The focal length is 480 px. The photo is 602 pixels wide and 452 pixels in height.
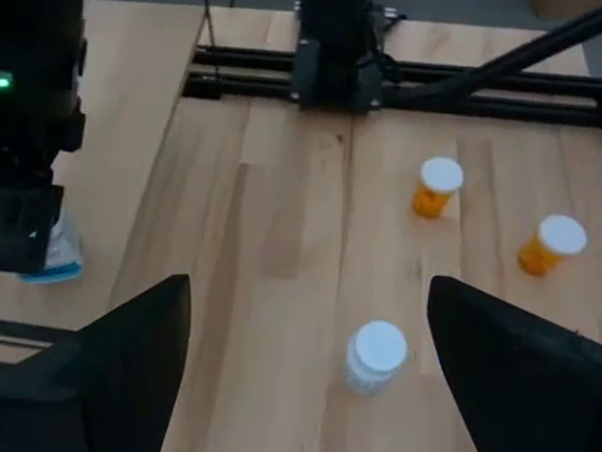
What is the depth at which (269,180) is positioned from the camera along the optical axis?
607mm

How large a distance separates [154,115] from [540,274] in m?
0.454

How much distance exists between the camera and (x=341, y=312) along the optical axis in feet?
1.725

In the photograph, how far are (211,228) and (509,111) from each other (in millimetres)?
431

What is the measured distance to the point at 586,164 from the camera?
2.076ft

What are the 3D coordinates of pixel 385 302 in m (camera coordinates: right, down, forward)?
(0.092, 0.084, 0.534)

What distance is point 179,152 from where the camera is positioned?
2.050ft

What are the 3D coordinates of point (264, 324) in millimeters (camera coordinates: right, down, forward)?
(-40, 106, 516)

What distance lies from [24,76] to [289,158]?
43.1cm

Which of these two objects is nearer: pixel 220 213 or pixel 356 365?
pixel 356 365

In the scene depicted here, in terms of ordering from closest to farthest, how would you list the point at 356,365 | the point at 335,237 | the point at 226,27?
the point at 356,365 < the point at 335,237 < the point at 226,27

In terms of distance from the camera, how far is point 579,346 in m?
0.075

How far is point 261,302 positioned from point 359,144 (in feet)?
0.830

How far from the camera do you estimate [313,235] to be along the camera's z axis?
0.571 meters

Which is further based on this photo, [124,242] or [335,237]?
[335,237]

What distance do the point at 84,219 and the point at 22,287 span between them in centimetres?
7.3

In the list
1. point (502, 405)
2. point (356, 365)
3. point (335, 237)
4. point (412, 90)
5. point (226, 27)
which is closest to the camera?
point (502, 405)

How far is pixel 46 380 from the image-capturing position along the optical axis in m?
0.059

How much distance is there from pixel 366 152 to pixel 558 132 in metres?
0.264

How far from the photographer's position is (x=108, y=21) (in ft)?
1.733

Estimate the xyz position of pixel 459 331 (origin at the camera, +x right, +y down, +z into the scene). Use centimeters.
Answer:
(3.1, 2.0, 9.5)

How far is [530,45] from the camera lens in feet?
1.867

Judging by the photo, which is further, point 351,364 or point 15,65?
point 351,364
